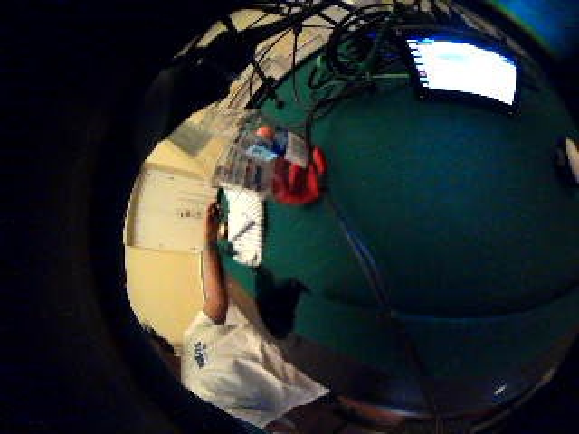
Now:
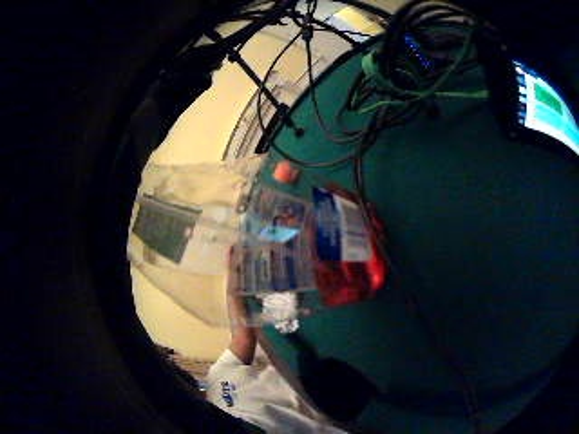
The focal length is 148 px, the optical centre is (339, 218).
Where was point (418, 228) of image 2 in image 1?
[346, 157]
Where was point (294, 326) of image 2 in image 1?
[257, 260]
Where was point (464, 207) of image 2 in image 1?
[377, 141]
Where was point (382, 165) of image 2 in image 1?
[331, 123]
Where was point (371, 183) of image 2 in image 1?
[322, 135]
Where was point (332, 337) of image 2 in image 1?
[285, 257]
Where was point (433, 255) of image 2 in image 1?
[353, 172]
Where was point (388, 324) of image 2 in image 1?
[322, 230]
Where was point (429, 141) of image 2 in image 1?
[364, 106]
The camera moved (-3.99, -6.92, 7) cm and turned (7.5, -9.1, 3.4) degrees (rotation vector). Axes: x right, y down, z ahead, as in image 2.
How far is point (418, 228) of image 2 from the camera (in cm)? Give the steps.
In image 1: (346, 157)
Lens distortion: too large to triangulate
Depth: about 12.9 cm
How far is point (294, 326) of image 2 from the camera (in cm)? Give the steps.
In image 1: (257, 260)
Lens distortion: too large to triangulate
Depth: about 22.4 cm
